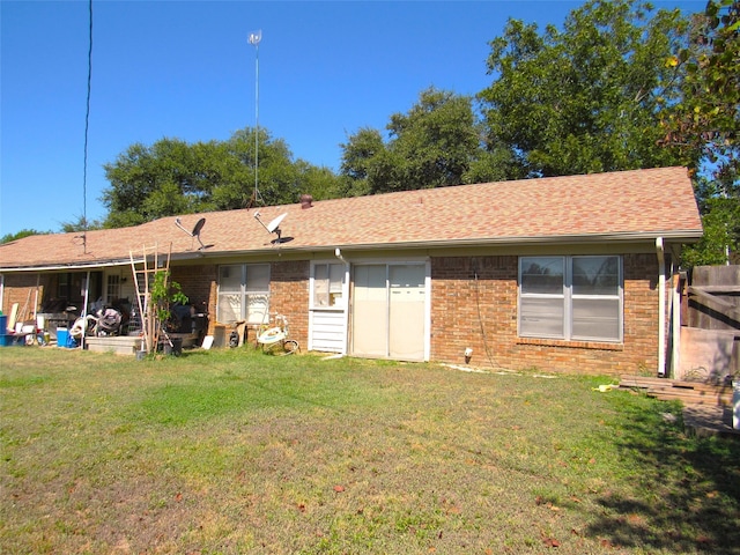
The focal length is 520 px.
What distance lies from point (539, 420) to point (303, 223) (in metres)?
9.81

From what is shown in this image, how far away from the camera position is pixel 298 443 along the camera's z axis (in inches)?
210

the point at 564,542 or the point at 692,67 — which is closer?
the point at 564,542

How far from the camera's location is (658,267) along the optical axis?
29.7ft

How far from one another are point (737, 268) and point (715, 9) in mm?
6928

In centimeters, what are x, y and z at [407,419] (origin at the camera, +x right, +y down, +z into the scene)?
(46, 173, 629)

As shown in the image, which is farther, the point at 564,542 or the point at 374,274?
the point at 374,274

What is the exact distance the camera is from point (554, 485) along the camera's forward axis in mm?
4324

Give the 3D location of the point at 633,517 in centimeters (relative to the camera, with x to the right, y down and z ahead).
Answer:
(192, 175, 377)

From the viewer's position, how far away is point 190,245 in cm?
1506

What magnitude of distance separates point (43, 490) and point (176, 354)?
800 cm

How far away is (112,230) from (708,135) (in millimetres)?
21276

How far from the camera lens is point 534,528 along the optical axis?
11.7 feet

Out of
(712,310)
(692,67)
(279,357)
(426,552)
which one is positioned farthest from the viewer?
(279,357)

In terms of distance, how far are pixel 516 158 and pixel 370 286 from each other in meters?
14.3

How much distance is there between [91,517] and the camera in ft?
12.2

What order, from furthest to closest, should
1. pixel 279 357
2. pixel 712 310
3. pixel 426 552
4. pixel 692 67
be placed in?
pixel 279 357 → pixel 712 310 → pixel 692 67 → pixel 426 552

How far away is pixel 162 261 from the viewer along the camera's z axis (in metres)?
14.0

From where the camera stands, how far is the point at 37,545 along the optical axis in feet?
10.9

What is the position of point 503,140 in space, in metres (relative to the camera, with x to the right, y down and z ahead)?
(6.13, -6.29, 23.67)

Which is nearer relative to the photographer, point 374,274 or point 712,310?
point 712,310

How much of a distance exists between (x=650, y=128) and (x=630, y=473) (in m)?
5.79

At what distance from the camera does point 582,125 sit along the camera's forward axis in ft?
70.5
